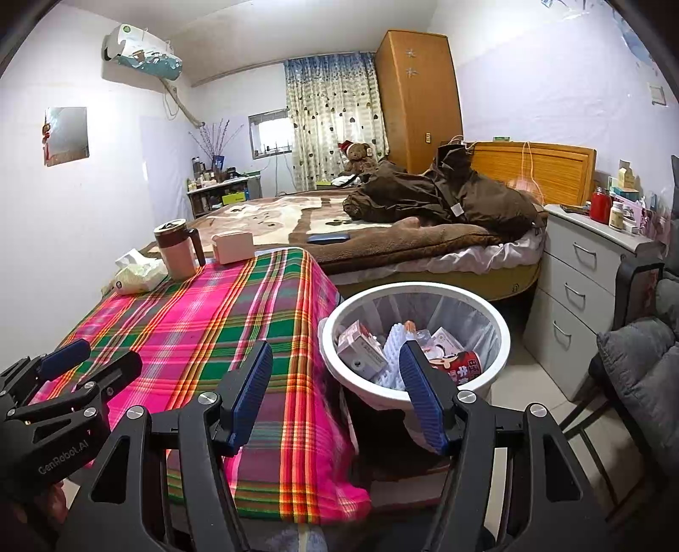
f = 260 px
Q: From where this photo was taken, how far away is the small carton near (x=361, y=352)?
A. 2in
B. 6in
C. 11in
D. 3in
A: C
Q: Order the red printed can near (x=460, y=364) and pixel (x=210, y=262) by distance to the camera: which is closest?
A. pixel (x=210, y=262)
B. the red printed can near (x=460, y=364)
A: B
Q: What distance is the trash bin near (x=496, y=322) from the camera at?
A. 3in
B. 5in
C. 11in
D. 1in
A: C
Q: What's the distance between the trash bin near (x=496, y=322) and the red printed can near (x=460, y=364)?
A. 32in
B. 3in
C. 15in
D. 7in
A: B
